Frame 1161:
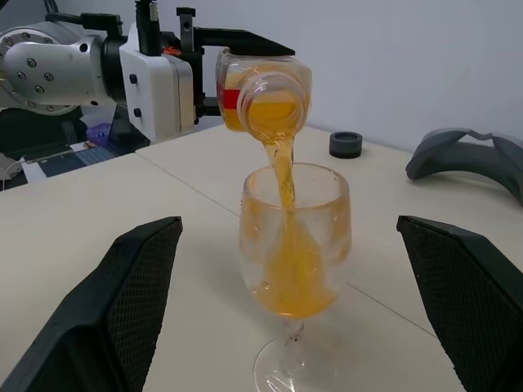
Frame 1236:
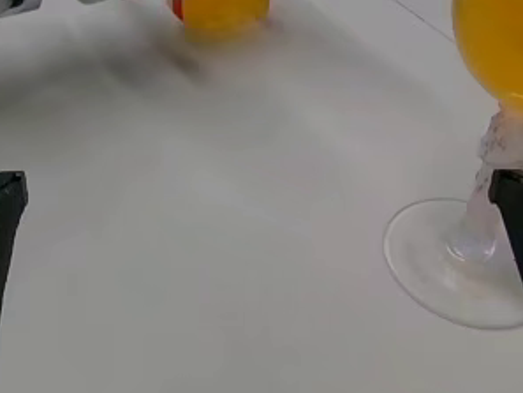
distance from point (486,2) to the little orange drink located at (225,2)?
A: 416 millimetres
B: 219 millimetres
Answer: B: 219 millimetres
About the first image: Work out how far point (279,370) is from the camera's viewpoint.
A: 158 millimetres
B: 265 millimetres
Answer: B: 265 millimetres
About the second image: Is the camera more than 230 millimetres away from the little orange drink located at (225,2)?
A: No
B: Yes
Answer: B: Yes
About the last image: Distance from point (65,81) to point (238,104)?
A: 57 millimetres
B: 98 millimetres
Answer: B: 98 millimetres
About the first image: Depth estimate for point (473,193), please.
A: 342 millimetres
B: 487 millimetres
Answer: B: 487 millimetres
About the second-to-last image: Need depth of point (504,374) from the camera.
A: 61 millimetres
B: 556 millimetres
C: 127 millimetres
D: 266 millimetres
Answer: A: 61 millimetres
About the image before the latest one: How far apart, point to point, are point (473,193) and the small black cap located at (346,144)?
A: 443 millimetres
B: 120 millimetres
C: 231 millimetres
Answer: C: 231 millimetres
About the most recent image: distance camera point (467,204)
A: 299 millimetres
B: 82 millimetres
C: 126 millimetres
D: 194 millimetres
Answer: A: 299 millimetres
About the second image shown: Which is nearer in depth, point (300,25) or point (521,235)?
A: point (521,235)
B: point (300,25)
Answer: A: point (521,235)
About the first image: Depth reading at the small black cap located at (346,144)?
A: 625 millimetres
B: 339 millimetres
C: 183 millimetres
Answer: A: 625 millimetres
